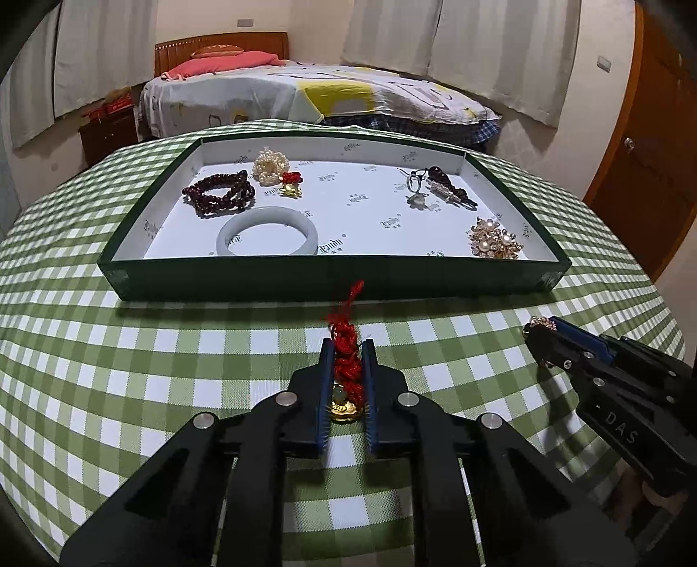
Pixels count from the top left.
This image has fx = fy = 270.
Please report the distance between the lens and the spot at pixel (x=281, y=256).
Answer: 119 millimeters or so.
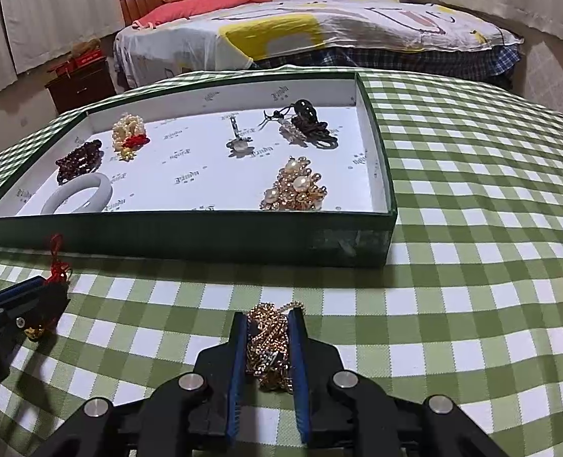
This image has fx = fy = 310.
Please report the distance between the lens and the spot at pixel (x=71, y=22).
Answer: 1527 millimeters or so.
